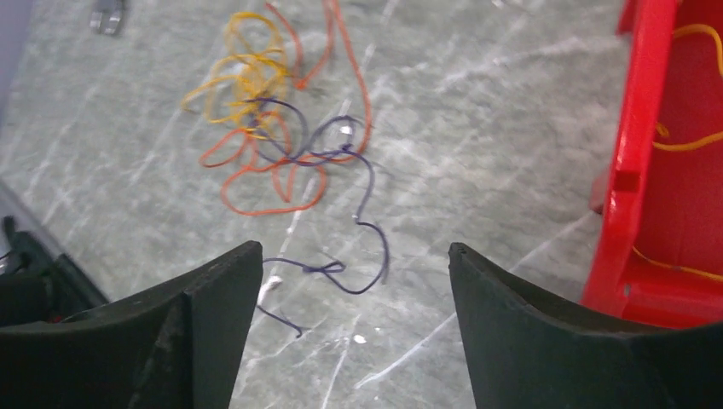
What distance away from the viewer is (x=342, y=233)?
25.7cm

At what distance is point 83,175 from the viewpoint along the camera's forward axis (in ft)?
1.33

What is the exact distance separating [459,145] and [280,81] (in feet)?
0.50

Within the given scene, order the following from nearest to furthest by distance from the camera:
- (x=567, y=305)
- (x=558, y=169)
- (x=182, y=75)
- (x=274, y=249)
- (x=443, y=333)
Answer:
(x=567, y=305) → (x=558, y=169) → (x=443, y=333) → (x=274, y=249) → (x=182, y=75)

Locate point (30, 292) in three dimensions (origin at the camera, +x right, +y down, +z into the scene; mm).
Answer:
(-349, 93, 378)

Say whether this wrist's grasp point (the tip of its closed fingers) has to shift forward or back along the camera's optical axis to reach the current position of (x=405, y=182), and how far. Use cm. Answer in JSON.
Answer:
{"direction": "forward", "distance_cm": 8.9}

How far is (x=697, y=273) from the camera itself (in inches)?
6.52

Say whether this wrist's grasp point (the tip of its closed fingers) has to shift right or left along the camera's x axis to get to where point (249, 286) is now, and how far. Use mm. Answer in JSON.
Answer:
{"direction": "left", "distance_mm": 37}

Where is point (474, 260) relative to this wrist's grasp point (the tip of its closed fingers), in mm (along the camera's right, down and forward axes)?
(40, 0, -31)

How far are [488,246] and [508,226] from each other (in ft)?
0.05

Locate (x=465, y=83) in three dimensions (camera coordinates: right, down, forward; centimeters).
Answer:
(5.9, -7.2, 22.4)

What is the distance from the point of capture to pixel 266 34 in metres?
0.30

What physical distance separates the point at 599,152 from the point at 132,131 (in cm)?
40.3

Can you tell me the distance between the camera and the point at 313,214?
0.27m

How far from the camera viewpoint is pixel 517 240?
0.21m

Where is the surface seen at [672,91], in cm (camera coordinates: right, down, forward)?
(14.6, -5.4, 17.6)

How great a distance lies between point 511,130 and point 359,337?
162 millimetres

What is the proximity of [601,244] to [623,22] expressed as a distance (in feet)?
0.43

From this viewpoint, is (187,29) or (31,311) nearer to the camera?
(187,29)

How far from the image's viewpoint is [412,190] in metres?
0.24

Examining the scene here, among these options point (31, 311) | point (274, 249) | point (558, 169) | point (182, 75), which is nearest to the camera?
point (558, 169)

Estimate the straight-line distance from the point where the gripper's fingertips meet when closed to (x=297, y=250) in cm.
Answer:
13.2

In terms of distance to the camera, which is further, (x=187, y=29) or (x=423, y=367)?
(x=187, y=29)

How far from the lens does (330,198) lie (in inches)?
10.33

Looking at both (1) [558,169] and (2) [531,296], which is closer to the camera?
(2) [531,296]

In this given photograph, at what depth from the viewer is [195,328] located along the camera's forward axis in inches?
3.65

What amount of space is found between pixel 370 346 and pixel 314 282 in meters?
0.06
